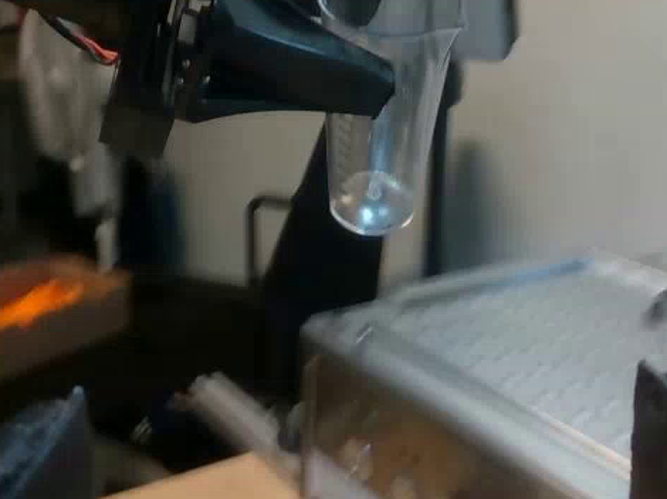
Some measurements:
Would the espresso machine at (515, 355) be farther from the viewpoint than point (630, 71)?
no
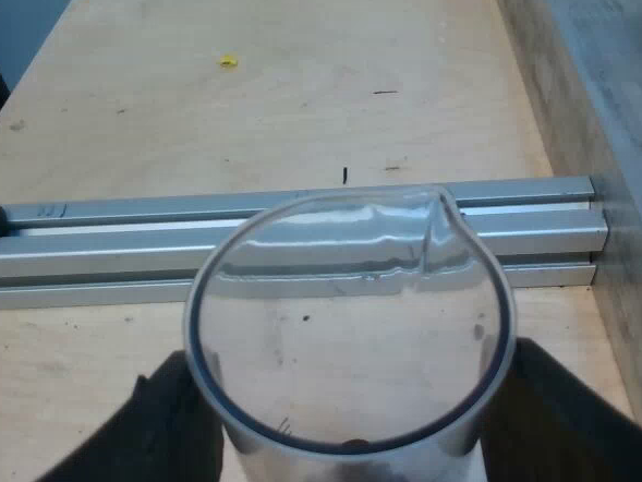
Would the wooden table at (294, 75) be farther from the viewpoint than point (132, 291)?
yes
